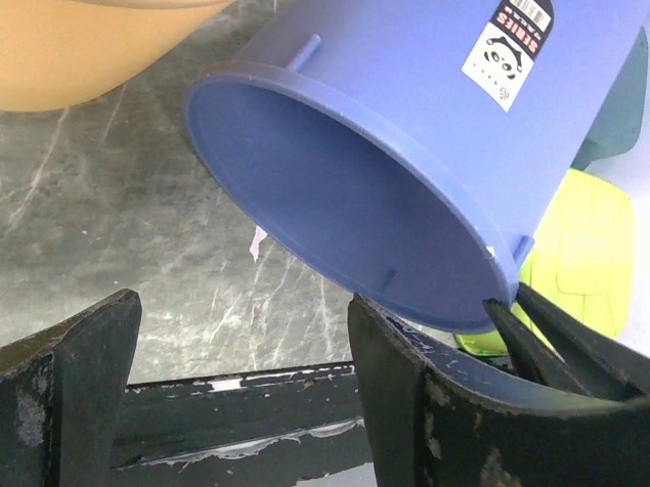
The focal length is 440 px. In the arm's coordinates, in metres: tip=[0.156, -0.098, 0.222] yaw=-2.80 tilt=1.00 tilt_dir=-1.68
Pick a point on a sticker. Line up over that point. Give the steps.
Sticker: at (502, 58)
Where the gripper would land: (91, 263)
Gap right in the image ~ 0.131 m
Gap up in the image ~ 0.106 m
Image right, in the arm's axes = (cos(yaw), sin(yaw)) = (cos(-2.80), sin(-2.80)) = (-0.942, -0.335)
Image up, in the arm's axes = (-sin(yaw), cos(yaw)) = (0.335, -0.942)
Move = gap right * image right + gap up * image up = 0.131 * (-0.942, -0.335) + 0.106 * (0.335, -0.942) = (-0.088, -0.144) m
Goal = tip + move = (0.156, -0.098) + (-0.088, -0.144) = (0.068, -0.242) m
Length of the move = sqrt((-0.088)**2 + (-0.144)**2) = 0.169 m
Lined up before moving (within 0.02 m)? 0.169 >= 0.02, so no
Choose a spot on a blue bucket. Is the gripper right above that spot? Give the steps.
Blue bucket: at (390, 122)
Where the gripper would land: (91, 263)
Gap right in the image ~ 0.070 m
Gap up in the image ~ 0.069 m
Image right, in the arm's axes = (cos(yaw), sin(yaw)) = (cos(-2.80), sin(-2.80)) = (-0.942, -0.335)
Image up, in the arm's axes = (-sin(yaw), cos(yaw)) = (0.335, -0.942)
Move = gap right * image right + gap up * image up = 0.070 * (-0.942, -0.335) + 0.069 * (0.335, -0.942) = (-0.043, -0.088) m
Goal = tip + move = (0.156, -0.098) + (-0.043, -0.088) = (0.113, -0.186) m
Length of the move = sqrt((-0.043)**2 + (-0.088)**2) = 0.098 m
Lined up (within 0.02 m)? 0.098 >= 0.02, so no
